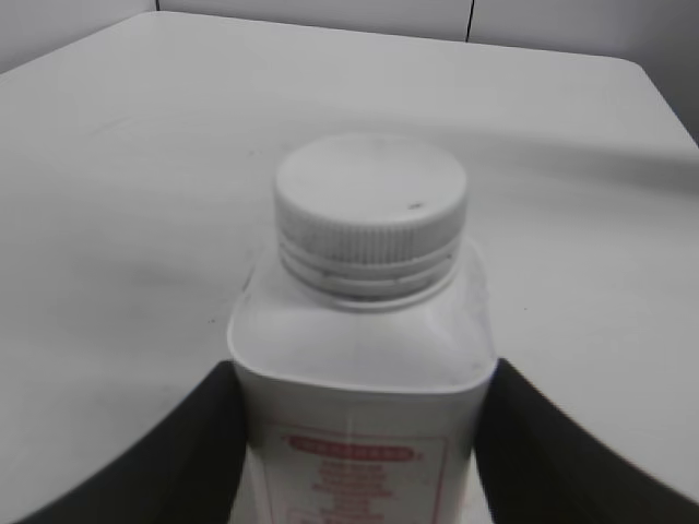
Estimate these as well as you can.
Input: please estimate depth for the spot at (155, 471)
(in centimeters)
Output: The depth is 7.8 cm.
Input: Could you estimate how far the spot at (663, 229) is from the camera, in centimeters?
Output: About 32.3 cm from the camera.
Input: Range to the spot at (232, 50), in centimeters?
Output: I'd estimate 55.5 cm.
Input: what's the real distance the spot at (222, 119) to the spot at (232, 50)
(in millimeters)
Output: Approximately 169 mm.
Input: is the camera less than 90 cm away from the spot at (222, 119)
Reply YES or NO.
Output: YES.
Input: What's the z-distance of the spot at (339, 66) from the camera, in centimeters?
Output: About 53.3 cm from the camera.
